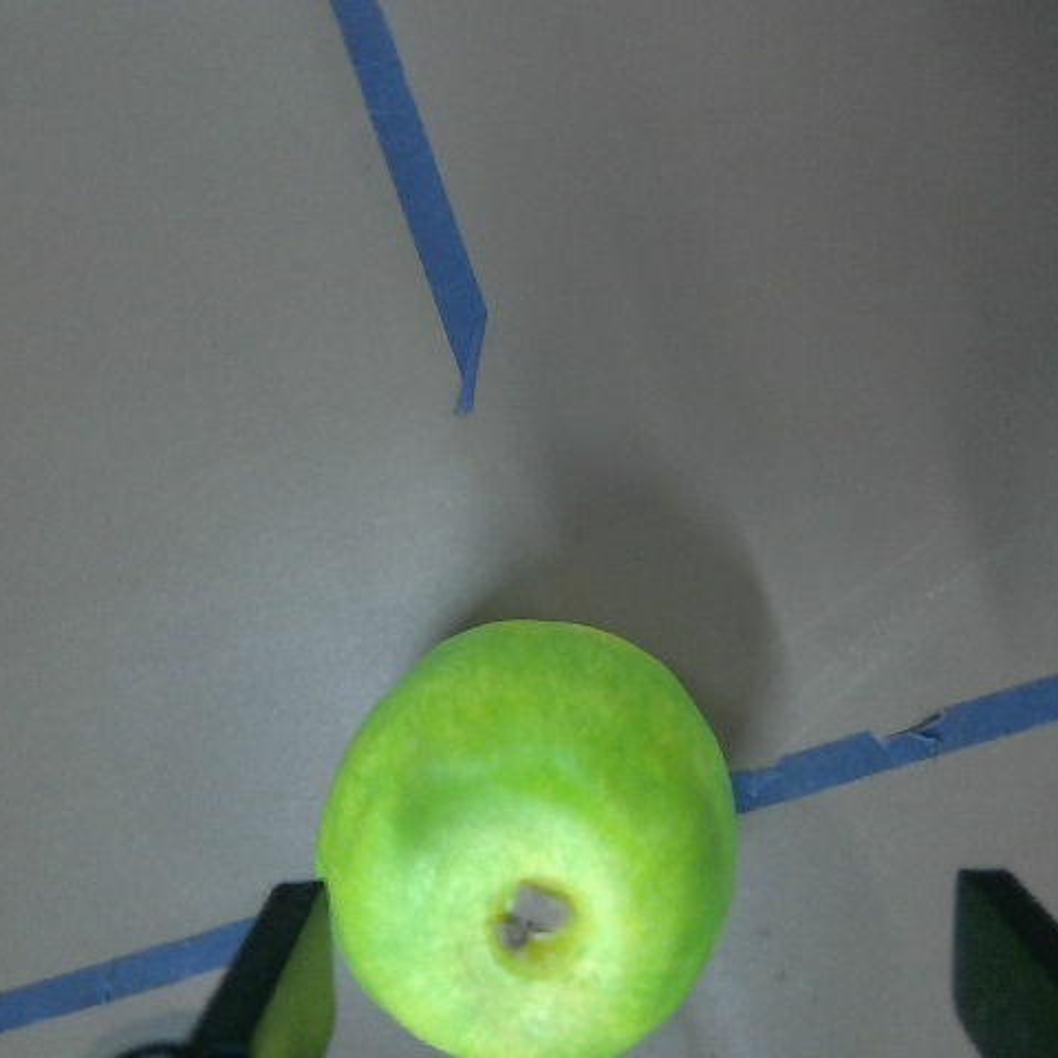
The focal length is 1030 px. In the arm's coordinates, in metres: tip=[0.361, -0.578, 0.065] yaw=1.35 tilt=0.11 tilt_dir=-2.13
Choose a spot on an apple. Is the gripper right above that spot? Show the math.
Apple: pixel (530, 838)
Going straight down, the gripper lands at: (636, 886)
Error right in the image: about -0.017 m
Error up in the image: about 0.007 m
Image right, in the arm's axes = (cos(yaw), sin(yaw)) = (cos(1.35), sin(1.35)) = (0.219, 0.976)
Image up, in the arm's axes = (-sin(yaw), cos(yaw)) = (-0.976, 0.219)
Move = error right * image right + error up * image up = -0.017 * (0.219, 0.976) + 0.007 * (-0.976, 0.219) = (-0.011, -0.015) m
Goal = tip + move = (0.361, -0.578) + (-0.011, -0.015) = (0.350, -0.593) m
Length of the move = sqrt((-0.011)^2 + (-0.015)^2) = 0.019 m
Lined up (within 0.02 m)? 0.019 < 0.02, so yes
